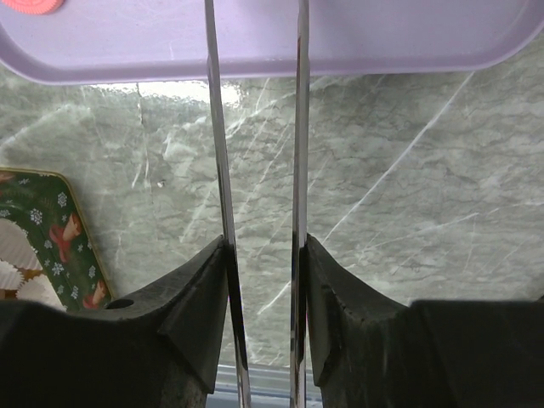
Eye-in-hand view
If I'm looking through this camera, how far away is pixel 28,16?
A. 7.4 in
B. 4.6 in
A

From this vantage point, how far off is pixel 339,94?
A. 8.2 in
B. 17.4 in
A

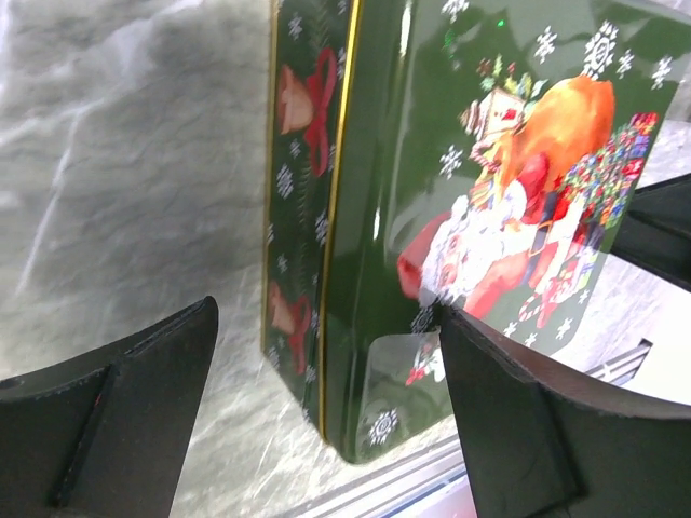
If I'm looking through this camera, how far away is pixel 385,120?
A. 0.6 in
B. 2.1 in
C. 1.1 in
D. 4.1 in
D

From this vantage point, how far off is pixel 651,251?
A. 5.8 in
B. 8.7 in
B

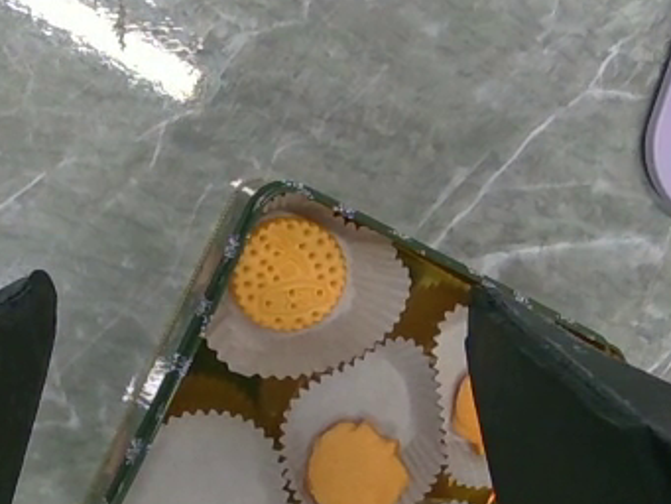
If I'm looking through this camera, how far away is pixel 374,231?
A. 5.5 in
B. 2.6 in
C. 11.8 in
C

From this vantage point, how far off is pixel 636,199?
A. 4.4 in
B. 8.1 in
C. 14.8 in
C

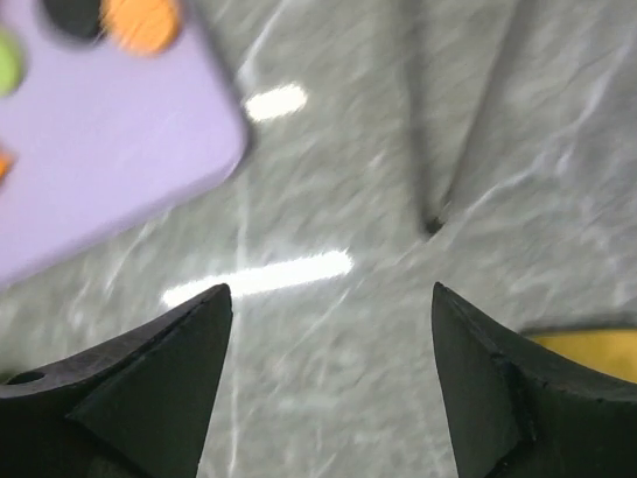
If I'm looking through this camera, how far away is pixel 389,23?
A. 11.1 in
B. 5.4 in
C. 2.6 in
A

From this vantage point, how far off is pixel 95,448?
A. 1.7 in
B. 2.9 in
B

